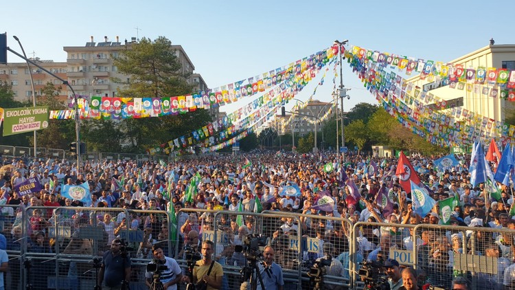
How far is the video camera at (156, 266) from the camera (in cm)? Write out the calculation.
Endpoints: (146, 268), (168, 268)
Actual span ~ 27.1 cm
Span in the image = 168 - 146 = 22 px
Focal length ~ 500 px
Distance = focal length * actual span / span in the image = 500 * 27.1 / 22 = 615.9 cm
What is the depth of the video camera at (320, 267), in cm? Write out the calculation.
Endpoints: (323, 257), (313, 276)
Actual span ~ 26.7 cm
Span in the image = sqrt((323 - 313)**2 + (276 - 257)**2) = 21 px
Distance = focal length * actual span / span in the image = 500 * 26.7 / 21 = 635.7 cm
